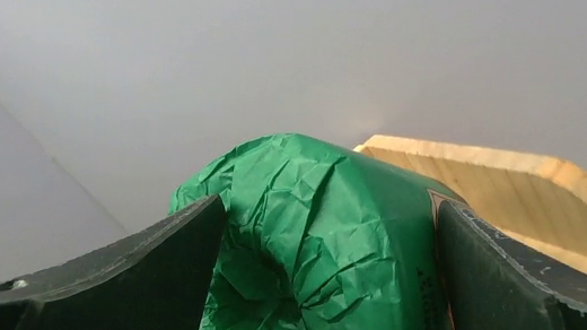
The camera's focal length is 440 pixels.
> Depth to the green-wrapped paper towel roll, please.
It's 115 mm away.
